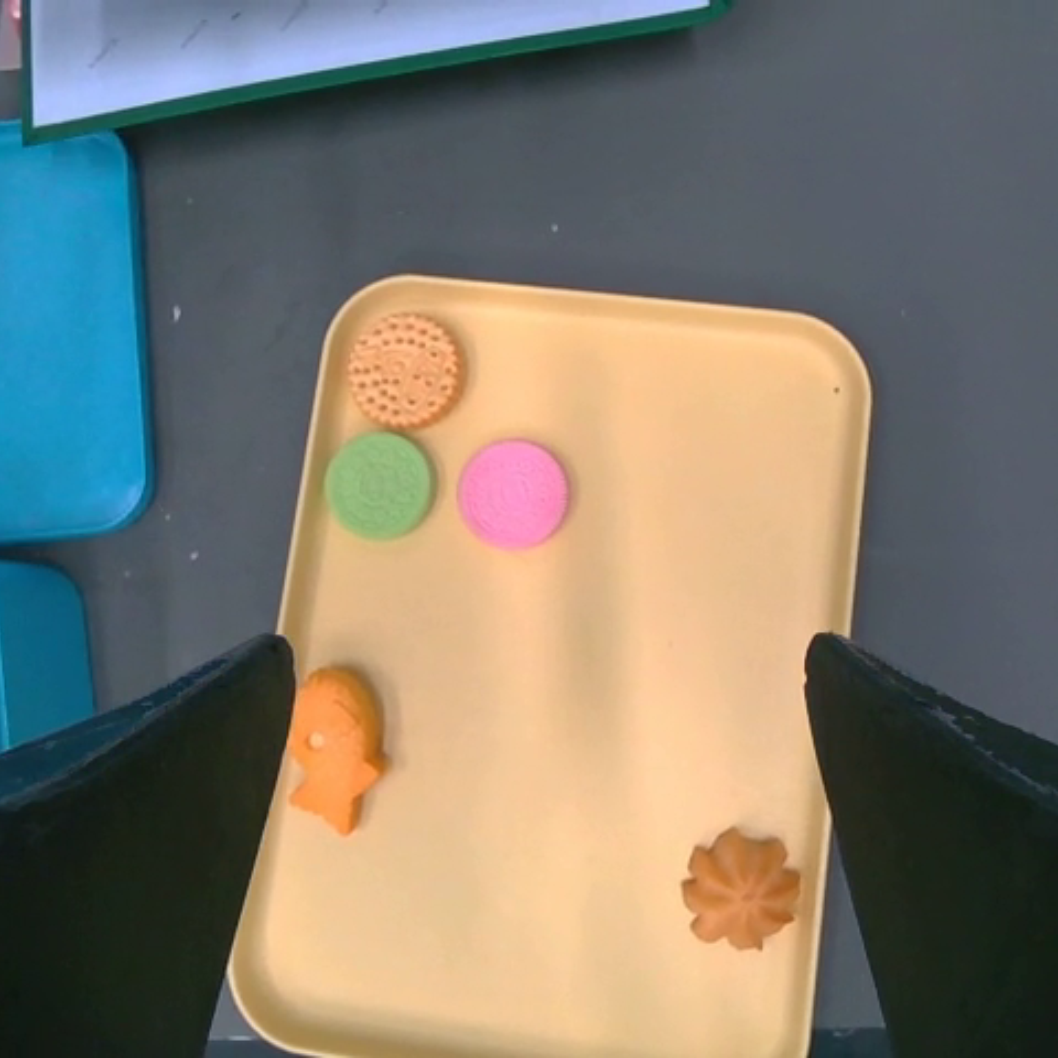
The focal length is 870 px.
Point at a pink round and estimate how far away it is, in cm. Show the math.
Position in the image: (512, 494)
Edges: (459, 494), (567, 494)
Size in the image = 567 - 459 = 108 px
Physical size: about 4.4 cm
Distance from the camera = focal length * physical size / size in the image = 870 * 4.4 / 108 = 35.4 cm
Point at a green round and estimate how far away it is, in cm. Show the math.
Position in the image: (380, 490)
Edges: (342, 448), (417, 523)
Size in the image = sqrt((417 - 342)^2 + (523 - 448)^2) = 106 px
Physical size: about 4.4 cm
Distance from the camera = focal length * physical size / size in the image = 870 * 4.4 / 106 = 36.1 cm
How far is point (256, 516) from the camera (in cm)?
36.1
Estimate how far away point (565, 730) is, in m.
0.341
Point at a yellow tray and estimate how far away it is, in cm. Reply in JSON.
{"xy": [591, 695], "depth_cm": 34.1}
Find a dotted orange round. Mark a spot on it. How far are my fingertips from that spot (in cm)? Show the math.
Where the fingertips would meet: at (546, 653), depth: about 14.9 cm
Dotted orange round: at (404, 362), depth: about 35.2 cm
Forward = object depth - fingertip depth = 35.2 - 14.9 = 20.3 cm
Right of the fingertips: about -6.3 cm
Down from the fingertips: about -9.1 cm
Distance = sqrt(forward^2 + right^2 + down^2) = sqrt(20.3^2 + (-6.3)^2 + (-9.1)^2) = 23.1 cm
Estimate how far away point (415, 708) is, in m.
0.345
